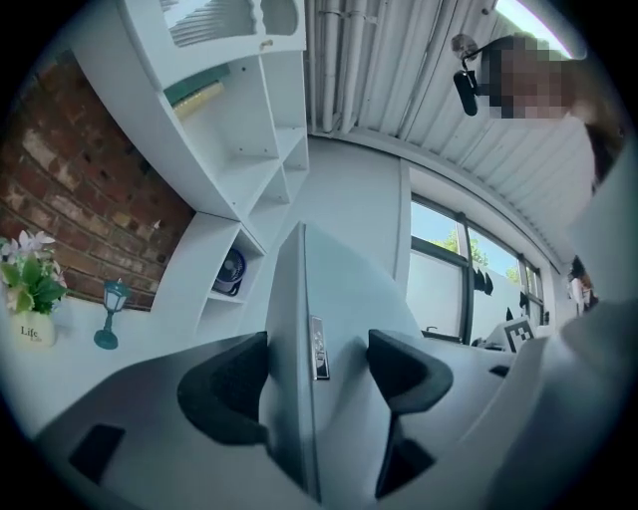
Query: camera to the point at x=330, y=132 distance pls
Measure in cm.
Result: 120.5cm or so.
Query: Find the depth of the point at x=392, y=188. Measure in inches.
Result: 46.8in from the camera.
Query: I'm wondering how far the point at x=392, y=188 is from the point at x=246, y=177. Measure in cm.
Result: 118.2cm
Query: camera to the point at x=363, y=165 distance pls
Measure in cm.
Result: I'd estimate 129.0cm.
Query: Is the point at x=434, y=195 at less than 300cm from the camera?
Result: yep
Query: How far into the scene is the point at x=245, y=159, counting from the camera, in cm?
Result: Looks like 56.0cm.
